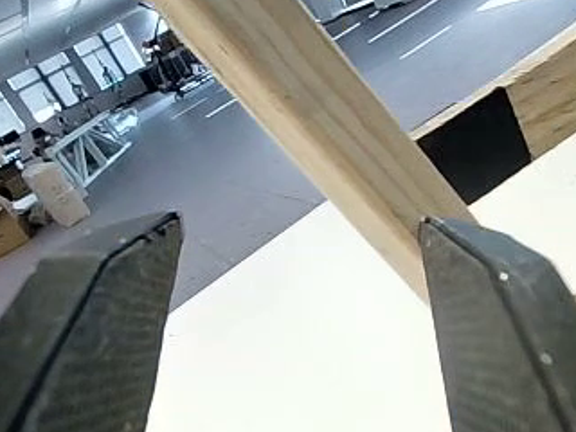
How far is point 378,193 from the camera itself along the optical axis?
11.8 centimetres

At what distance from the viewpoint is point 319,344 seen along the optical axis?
0.34 metres

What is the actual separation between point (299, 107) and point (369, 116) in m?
0.02

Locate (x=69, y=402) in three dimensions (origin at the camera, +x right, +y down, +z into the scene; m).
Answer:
(-0.024, 0.020, 0.061)

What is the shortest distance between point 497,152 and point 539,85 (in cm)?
2.1

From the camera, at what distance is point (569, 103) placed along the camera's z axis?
14.4 centimetres

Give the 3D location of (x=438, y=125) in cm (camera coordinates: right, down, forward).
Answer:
(3.8, -2.3, 13.4)

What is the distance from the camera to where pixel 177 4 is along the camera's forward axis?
0.11m

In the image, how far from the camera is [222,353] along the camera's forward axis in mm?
382

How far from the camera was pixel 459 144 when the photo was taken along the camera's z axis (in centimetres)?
13.6

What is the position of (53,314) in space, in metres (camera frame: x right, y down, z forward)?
(-0.027, 0.011, 0.065)

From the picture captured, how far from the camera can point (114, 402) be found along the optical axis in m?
0.07

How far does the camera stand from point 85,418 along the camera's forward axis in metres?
0.07

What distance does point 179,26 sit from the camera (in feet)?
0.37

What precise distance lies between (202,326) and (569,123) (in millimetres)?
336
